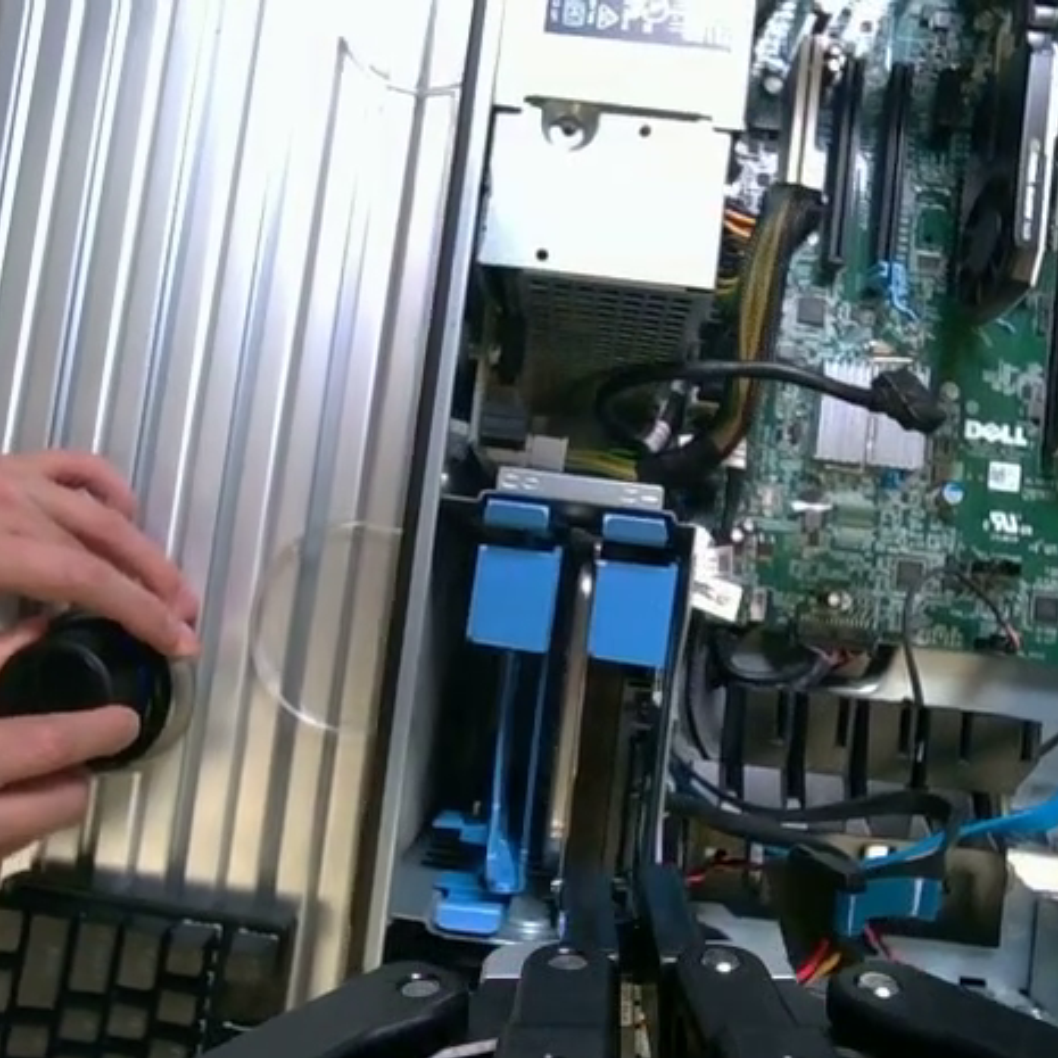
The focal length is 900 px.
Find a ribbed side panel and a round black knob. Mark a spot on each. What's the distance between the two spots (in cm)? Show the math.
Ribbed side panel: pixel (242, 456), depth ≈ 40.5 cm
Round black knob: pixel (87, 683), depth ≈ 34.4 cm
Gap across the image ≈ 10.3 cm
Depth gap = 40.5 − 34.4 = 6.1 cm
Distance = √(gap across the image² + depth gap²) = √(10.3² + 6.1²) = 12.0 cm
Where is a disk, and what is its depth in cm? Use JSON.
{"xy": [631, 620], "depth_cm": 23.6}
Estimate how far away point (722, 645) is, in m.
0.371
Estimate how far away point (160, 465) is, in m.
0.403
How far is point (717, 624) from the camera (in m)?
0.375
